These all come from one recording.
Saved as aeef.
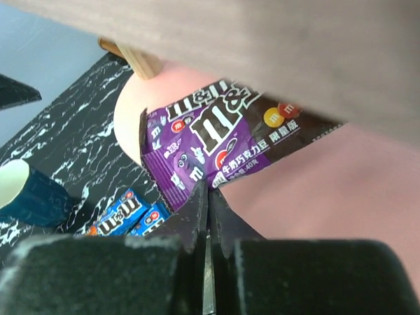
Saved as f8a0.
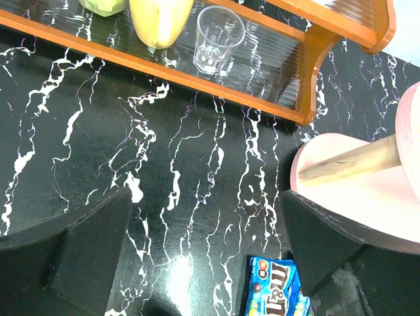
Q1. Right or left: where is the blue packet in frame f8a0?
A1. Right.

